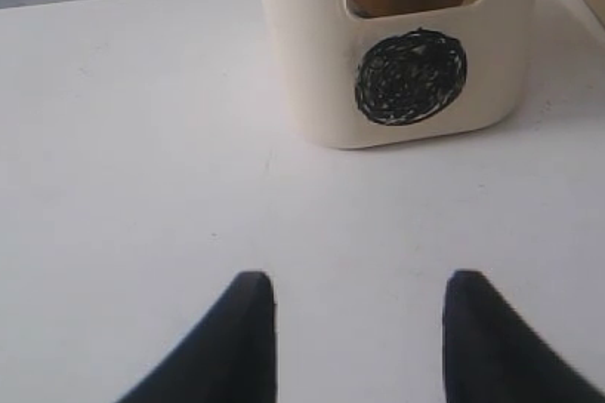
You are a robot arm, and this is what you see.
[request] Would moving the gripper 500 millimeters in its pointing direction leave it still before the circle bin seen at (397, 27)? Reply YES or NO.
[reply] NO.
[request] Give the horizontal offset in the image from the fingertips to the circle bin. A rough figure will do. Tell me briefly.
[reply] For the circle bin: 28 millimeters to the right.
